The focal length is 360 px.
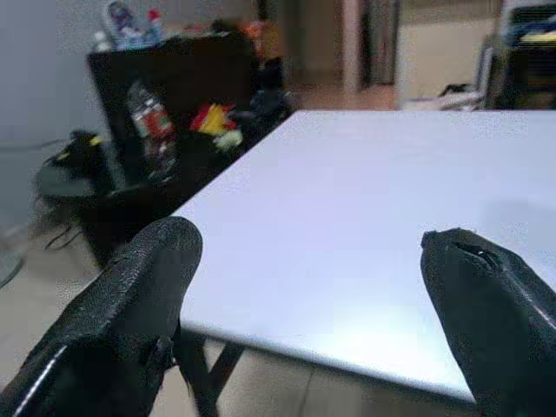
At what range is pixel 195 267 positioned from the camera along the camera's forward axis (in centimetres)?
10.0

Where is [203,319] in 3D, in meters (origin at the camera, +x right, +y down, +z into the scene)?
(-0.069, 0.100, 0.323)

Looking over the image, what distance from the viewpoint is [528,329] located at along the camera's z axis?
0.063 metres

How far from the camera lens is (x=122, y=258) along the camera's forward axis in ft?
0.238

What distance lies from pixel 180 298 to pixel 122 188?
99.8 cm

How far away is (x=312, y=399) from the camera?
0.852 meters

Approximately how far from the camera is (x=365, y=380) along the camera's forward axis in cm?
25.8

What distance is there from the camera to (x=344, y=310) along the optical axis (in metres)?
0.311

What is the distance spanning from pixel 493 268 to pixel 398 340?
22.7 cm

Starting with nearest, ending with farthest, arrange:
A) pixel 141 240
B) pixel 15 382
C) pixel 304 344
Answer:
pixel 15 382 → pixel 141 240 → pixel 304 344

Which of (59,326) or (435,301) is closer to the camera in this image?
(59,326)

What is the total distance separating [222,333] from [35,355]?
0.870 feet

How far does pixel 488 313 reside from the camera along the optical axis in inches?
2.82

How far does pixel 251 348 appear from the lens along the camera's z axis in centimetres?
30.0

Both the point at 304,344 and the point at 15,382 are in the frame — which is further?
the point at 304,344

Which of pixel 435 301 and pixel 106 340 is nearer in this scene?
pixel 106 340

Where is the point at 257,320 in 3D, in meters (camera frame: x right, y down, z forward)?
(-0.020, 0.099, 0.317)

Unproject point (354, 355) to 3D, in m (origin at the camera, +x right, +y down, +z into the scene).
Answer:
(0.057, 0.112, 0.270)

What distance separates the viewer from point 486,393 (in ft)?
0.238

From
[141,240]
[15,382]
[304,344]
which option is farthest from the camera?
[304,344]

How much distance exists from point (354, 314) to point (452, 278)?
0.235 metres

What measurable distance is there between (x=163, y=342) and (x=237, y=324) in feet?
0.829
